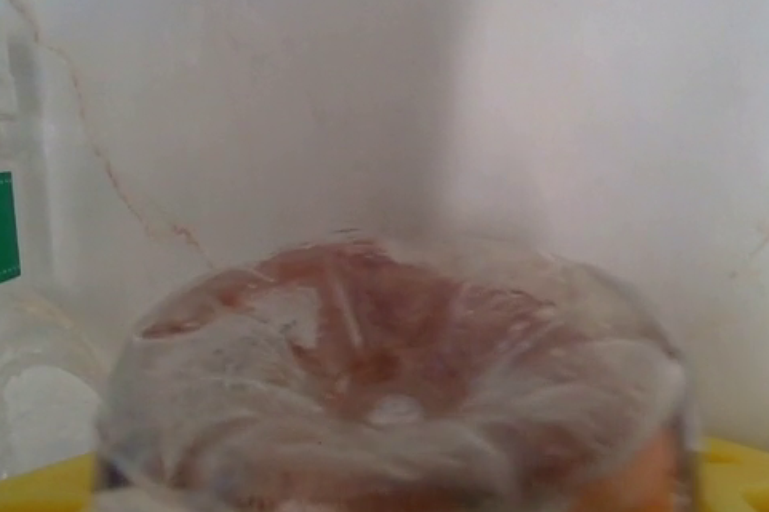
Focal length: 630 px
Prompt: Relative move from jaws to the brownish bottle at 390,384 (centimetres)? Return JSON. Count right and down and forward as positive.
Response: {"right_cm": -0.4, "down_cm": -1.5, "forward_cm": -0.2}

